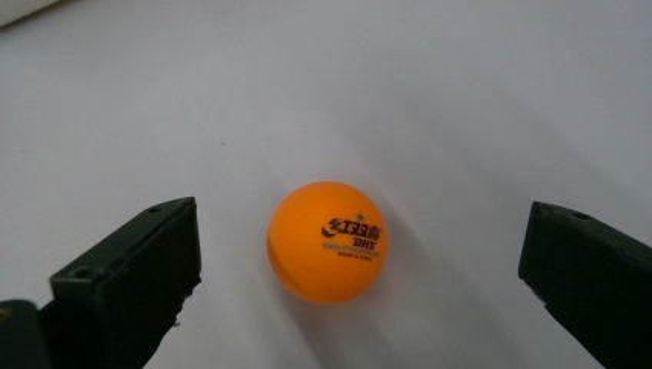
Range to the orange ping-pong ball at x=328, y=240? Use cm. About 9.6 cm
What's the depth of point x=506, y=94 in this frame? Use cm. About 15.7 cm
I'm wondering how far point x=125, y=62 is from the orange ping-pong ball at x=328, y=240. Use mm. About 172 mm
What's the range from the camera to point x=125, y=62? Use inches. About 7.5 in
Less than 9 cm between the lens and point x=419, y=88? Nope
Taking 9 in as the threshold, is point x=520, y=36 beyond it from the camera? Nope
